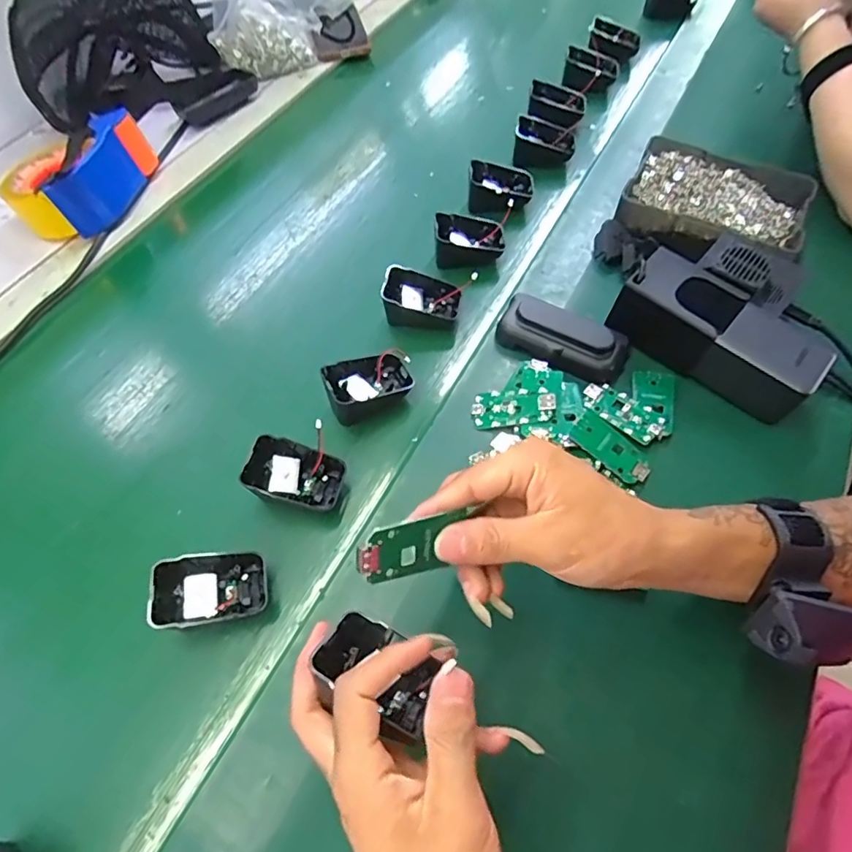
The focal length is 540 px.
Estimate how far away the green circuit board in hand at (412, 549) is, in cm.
27.4
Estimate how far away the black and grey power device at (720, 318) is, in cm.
42.8
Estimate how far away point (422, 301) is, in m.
0.46
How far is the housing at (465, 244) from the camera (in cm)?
52.6
